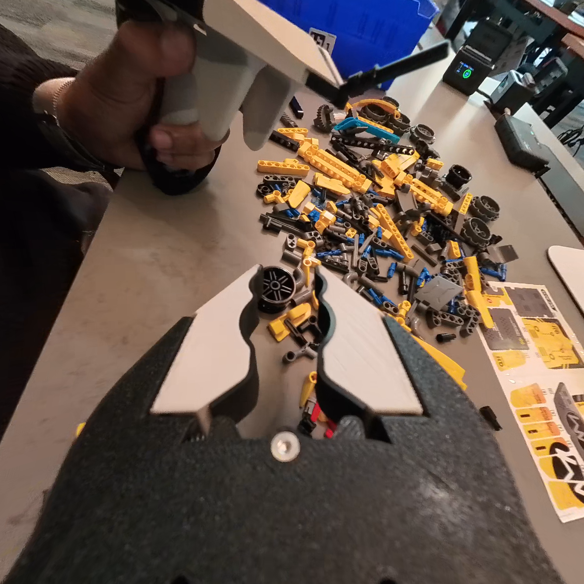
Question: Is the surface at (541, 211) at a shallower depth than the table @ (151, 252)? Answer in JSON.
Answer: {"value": false}

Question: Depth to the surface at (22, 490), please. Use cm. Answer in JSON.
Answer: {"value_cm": 11.3}

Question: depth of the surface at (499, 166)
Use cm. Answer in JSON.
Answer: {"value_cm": 40.4}

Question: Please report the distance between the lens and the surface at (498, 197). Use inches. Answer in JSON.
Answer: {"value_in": 14.0}

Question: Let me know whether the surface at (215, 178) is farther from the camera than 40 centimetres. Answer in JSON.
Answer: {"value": false}

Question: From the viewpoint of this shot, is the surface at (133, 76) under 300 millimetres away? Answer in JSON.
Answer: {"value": true}

